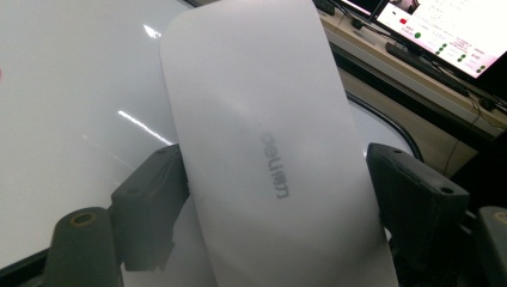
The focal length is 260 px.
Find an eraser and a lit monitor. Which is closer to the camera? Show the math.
Eraser: pixel (257, 120), depth ≈ 8.0 cm
Lit monitor: pixel (441, 36), depth ≈ 125.3 cm
Comparison: 8.0 < 125.3
Answer: eraser
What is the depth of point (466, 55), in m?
1.26
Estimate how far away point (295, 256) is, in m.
0.08
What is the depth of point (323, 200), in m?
0.08
